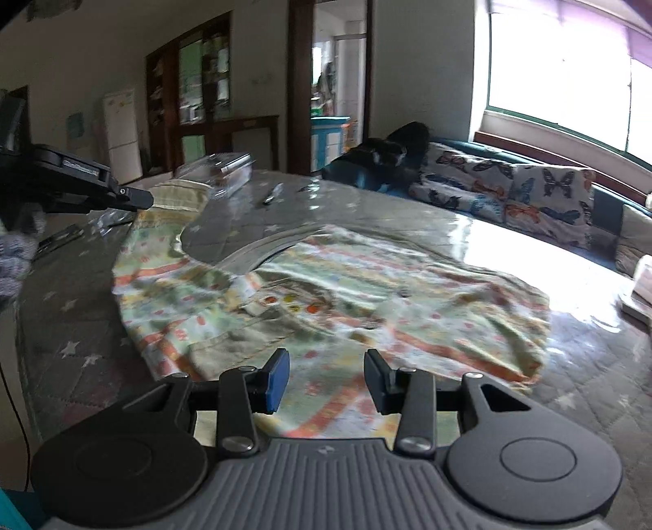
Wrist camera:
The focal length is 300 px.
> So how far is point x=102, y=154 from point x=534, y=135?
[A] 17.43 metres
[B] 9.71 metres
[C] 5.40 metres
[C] 5.40 metres
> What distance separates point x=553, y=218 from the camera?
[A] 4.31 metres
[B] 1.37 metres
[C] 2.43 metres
[B] 1.37 metres
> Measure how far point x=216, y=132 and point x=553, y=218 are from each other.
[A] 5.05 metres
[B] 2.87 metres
[B] 2.87 metres
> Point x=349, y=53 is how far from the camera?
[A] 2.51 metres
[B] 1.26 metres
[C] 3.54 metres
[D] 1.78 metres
[C] 3.54 metres
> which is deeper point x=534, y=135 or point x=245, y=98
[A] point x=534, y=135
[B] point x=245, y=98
[B] point x=245, y=98
